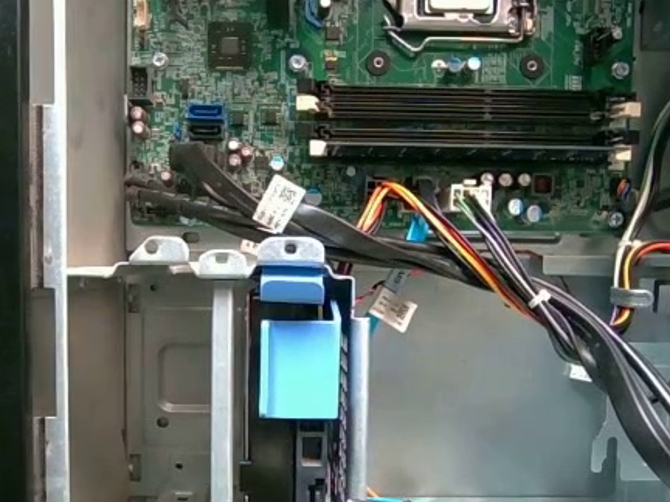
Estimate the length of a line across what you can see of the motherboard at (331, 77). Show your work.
Physical span ≈ 24.2 cm
Edge pixels: (131, 77), (632, 77)
Span in the image = 632 - 131 = 501 px
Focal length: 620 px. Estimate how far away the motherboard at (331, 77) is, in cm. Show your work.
Depth = focal length · physical span / span in the image = 620 · 24.2 / 501 = 29.9 cm
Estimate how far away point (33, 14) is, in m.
0.14
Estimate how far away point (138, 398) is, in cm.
31.5
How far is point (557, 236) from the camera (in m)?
0.31
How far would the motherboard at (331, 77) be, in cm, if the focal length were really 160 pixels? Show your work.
Depth = focal length · physical span / span in the image = 160 · 24.2 / 501 = 7.7 cm
